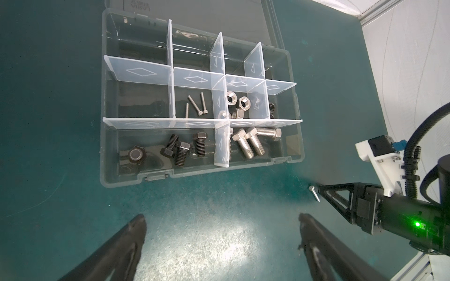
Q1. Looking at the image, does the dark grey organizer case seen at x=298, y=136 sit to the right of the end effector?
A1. Yes.

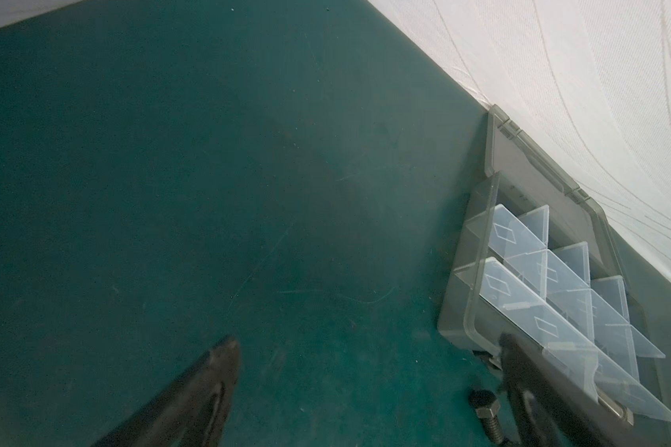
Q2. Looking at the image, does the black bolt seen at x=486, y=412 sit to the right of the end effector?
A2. Yes.

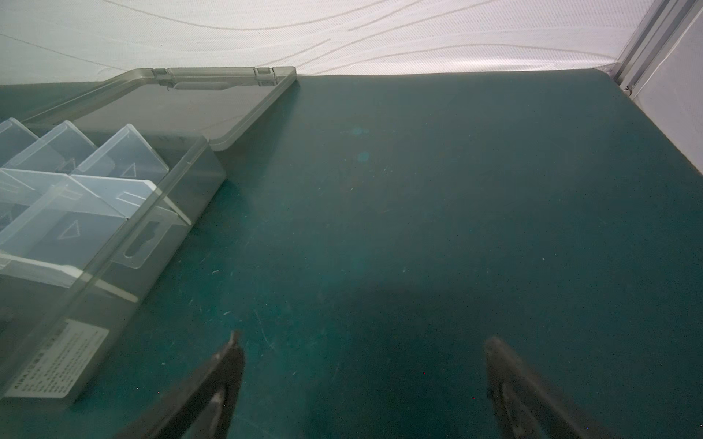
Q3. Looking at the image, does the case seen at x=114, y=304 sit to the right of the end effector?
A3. No.

